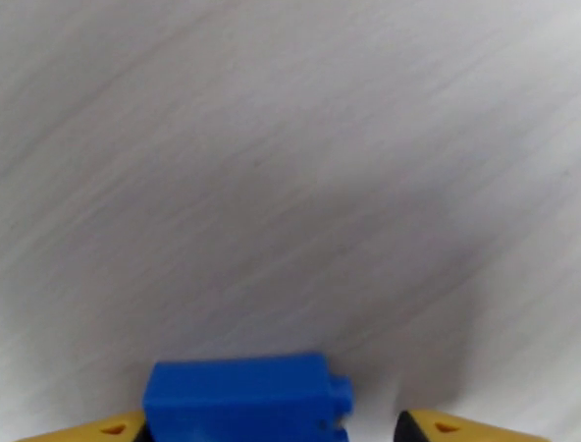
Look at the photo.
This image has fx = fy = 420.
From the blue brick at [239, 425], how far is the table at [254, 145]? A string stretched from the blue brick at [239, 425] to the table at [254, 145] would measure 53 mm.
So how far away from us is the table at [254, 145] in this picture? Looking through the camera, the table at [254, 145] is about 73 mm away.
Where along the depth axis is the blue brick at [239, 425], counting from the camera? The distance between the lens and the blue brick at [239, 425] is 72 mm.
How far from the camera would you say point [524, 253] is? The distance from the camera to point [524, 253] is 84 mm.
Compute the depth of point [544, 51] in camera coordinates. Point [544, 51] has a depth from the camera of 74 mm.
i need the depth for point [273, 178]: By my estimate, point [273, 178] is 75 mm from the camera.
